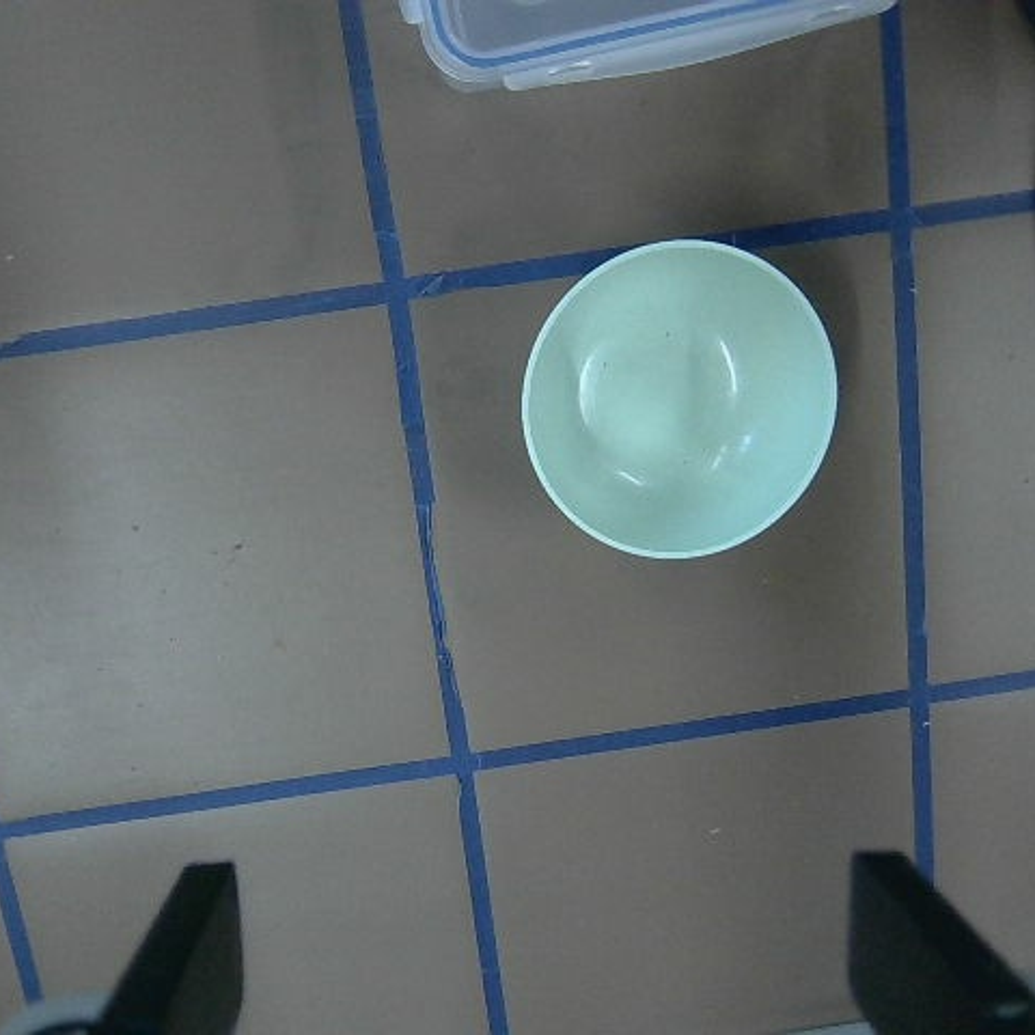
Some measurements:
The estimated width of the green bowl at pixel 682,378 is 13.5 centimetres.
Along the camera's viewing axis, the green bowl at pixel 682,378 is 48.0 centimetres out.
